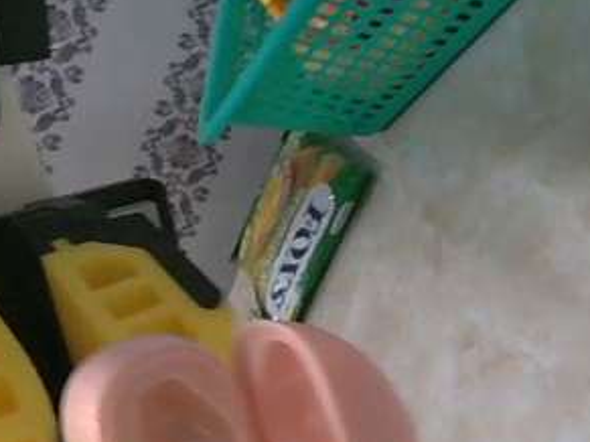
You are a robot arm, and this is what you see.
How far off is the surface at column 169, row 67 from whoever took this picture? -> 0.712 m
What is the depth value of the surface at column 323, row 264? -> 0.515 m
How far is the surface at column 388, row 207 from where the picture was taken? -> 0.475 m
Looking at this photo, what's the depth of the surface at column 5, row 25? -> 0.178 m
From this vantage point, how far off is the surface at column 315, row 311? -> 0.524 m
